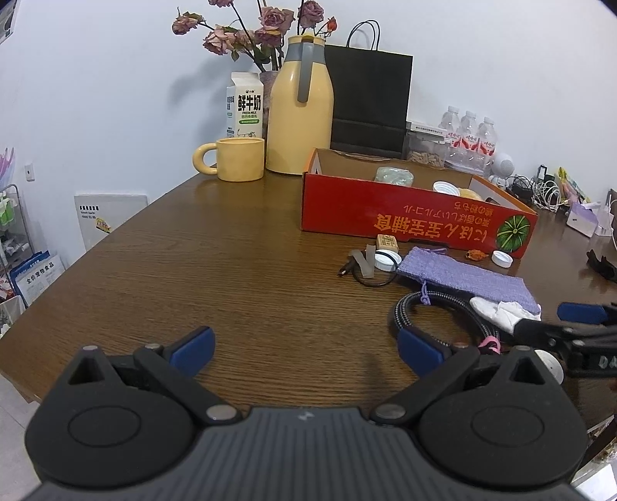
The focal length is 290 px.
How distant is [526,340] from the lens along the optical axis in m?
0.161

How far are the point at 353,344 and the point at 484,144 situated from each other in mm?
806

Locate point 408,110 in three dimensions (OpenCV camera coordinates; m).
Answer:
(0.297, -0.428, 0.724)

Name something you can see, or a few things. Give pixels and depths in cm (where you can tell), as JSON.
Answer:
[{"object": "yellow thermos jug", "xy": [299, 108], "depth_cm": 52.0}, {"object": "milk carton", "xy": [246, 103], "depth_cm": 59.9}, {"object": "wooden table", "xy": [231, 269], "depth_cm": 26.4}, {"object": "wire rack", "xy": [14, 231]}, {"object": "matching mug", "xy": [239, 160], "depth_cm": 50.6}]

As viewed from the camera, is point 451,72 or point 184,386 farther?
point 451,72

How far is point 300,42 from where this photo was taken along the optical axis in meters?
0.467

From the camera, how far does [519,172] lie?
76.0cm

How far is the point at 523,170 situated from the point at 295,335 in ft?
3.286

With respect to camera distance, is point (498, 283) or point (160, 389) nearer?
point (160, 389)

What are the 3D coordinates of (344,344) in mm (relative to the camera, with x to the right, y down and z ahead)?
(26, 61, 194)

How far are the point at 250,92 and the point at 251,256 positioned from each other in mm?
495

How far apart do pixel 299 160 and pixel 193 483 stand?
0.591m

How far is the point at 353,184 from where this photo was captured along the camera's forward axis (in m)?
0.308

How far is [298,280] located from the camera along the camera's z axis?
0.848 ft

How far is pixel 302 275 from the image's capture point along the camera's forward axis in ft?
0.872

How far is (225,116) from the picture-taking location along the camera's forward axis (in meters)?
0.773

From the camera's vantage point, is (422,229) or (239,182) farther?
(239,182)

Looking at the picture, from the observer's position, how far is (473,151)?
2.314 ft
